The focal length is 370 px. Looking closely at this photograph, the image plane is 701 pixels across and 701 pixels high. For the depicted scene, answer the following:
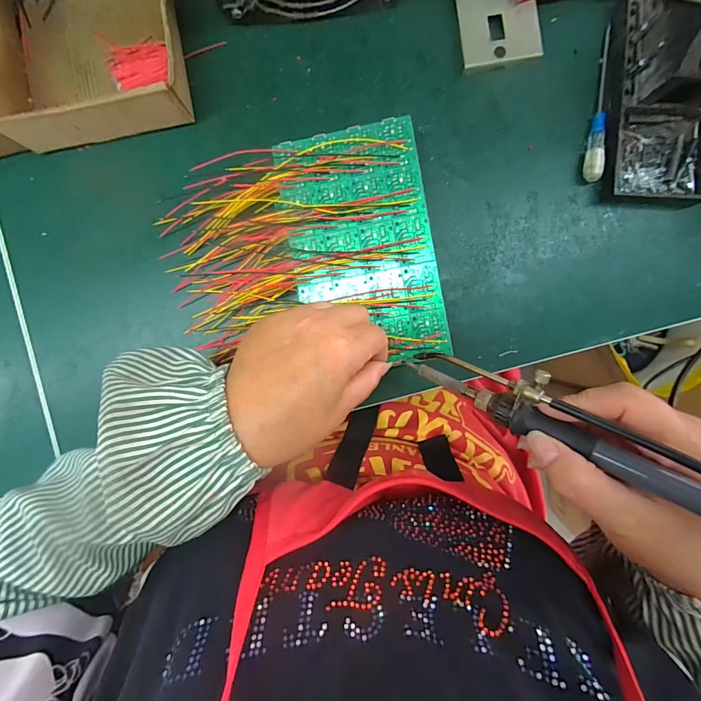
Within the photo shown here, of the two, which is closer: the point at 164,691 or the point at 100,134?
the point at 164,691

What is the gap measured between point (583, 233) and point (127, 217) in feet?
1.276

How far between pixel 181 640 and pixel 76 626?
88 mm

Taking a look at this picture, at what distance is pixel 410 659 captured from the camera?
0.554 feet

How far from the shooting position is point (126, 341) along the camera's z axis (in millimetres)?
316

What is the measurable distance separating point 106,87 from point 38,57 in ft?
0.227

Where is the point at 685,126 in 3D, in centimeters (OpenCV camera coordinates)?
(26.9, -18.2, 28.3)

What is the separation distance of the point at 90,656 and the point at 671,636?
0.306 meters

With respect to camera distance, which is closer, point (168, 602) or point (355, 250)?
point (168, 602)

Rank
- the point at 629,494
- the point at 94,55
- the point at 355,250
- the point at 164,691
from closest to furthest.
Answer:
the point at 164,691
the point at 629,494
the point at 355,250
the point at 94,55

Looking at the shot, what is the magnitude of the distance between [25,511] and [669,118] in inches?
20.36

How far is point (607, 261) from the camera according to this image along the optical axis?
302 millimetres

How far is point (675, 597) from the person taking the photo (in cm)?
20.2

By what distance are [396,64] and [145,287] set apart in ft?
0.944

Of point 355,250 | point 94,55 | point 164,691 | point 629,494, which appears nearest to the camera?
point 164,691

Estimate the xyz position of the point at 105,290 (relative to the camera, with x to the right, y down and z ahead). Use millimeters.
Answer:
(-215, -55, 317)

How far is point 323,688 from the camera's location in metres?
0.158

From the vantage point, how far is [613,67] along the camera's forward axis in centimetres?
27.8

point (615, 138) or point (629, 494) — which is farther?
point (615, 138)

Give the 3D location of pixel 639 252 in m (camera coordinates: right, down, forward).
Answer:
(0.241, -0.084, 0.301)

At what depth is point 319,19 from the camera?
284mm

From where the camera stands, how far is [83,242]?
312 mm

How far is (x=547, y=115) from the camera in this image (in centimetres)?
29.0
